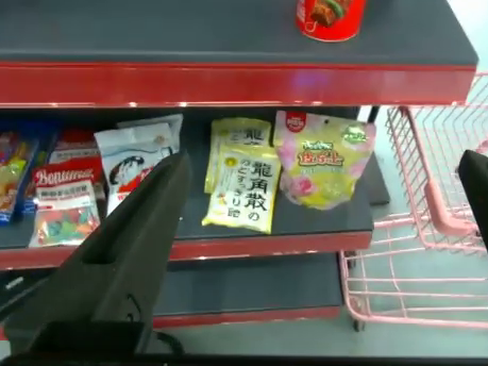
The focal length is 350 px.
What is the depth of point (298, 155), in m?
0.623
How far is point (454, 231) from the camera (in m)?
0.473
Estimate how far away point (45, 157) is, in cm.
71.4
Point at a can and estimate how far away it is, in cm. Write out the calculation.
Position in the image: (332, 2)
Edges: (297, 12), (363, 12)
Size in pixels = 363 - 297 = 66 px
True size ≈ 6.2 cm
Depth = focal length · true size / size in pixels = 350 · 6.2 / 66 = 32.9 cm
